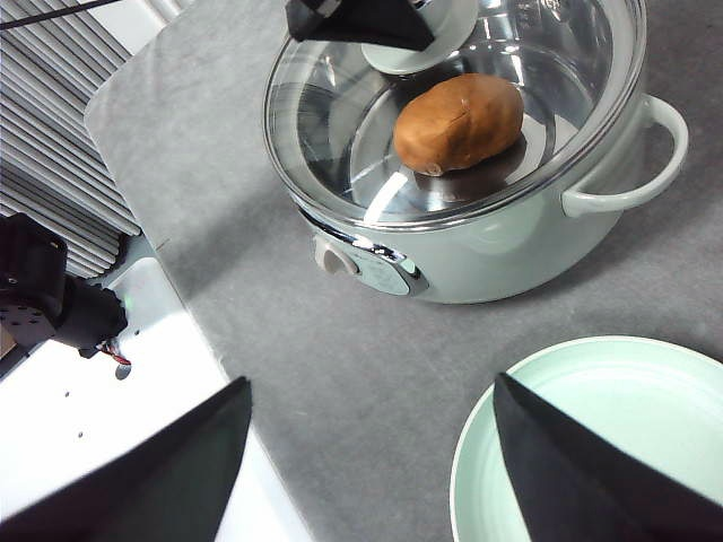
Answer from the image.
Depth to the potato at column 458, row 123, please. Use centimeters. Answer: 34.3cm
